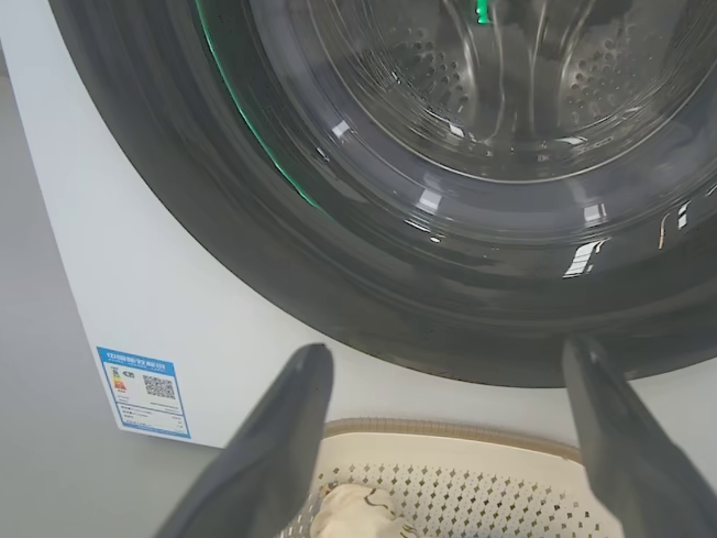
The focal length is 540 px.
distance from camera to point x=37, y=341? Approximately 69.3 cm
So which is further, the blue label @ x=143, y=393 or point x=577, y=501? The blue label @ x=143, y=393
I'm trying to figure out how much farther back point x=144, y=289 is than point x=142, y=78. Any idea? Approximately 12.5 cm
